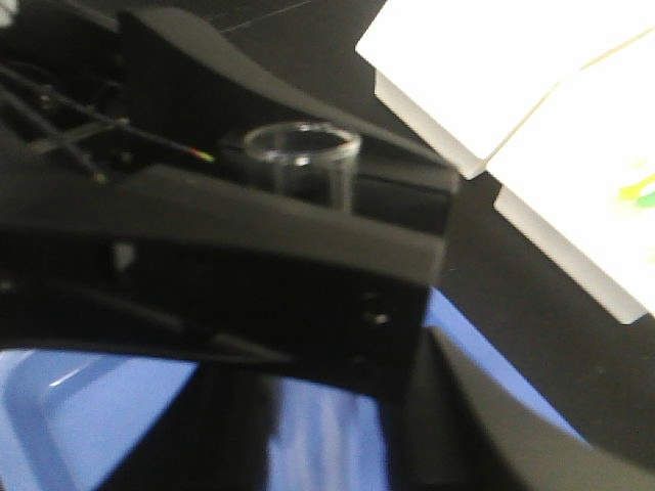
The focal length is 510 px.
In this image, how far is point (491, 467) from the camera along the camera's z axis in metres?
0.062

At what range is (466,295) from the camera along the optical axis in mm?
384

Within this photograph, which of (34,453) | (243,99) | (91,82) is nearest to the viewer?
(243,99)

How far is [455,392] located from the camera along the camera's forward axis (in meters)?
0.080

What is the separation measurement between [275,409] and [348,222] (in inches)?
1.56

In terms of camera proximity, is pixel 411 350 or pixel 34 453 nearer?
pixel 411 350

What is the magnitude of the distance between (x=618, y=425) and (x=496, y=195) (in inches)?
7.61

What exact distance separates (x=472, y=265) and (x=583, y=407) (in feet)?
0.401

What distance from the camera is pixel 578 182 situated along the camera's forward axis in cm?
40.1

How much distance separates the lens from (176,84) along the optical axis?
0.112 metres

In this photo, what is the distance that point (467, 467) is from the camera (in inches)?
2.75

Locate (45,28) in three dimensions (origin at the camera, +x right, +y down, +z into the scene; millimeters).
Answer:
(-71, -51, 129)

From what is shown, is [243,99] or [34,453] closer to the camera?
[243,99]

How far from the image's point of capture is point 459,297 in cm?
38.3

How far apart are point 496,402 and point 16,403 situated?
290mm

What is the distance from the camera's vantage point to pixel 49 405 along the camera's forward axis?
29.7 centimetres

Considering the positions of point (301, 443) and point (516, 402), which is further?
point (301, 443)

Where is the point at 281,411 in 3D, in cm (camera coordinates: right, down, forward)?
(-0.8, 3.3, 9.3)

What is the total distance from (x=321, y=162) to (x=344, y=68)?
0.462 meters

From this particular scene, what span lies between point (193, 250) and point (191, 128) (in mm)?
57

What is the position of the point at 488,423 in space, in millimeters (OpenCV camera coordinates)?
(22, 26, 70)

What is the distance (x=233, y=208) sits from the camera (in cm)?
7.0

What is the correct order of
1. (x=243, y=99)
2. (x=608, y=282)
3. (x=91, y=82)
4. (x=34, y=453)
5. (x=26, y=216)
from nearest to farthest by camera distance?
(x=26, y=216) → (x=243, y=99) → (x=91, y=82) → (x=34, y=453) → (x=608, y=282)
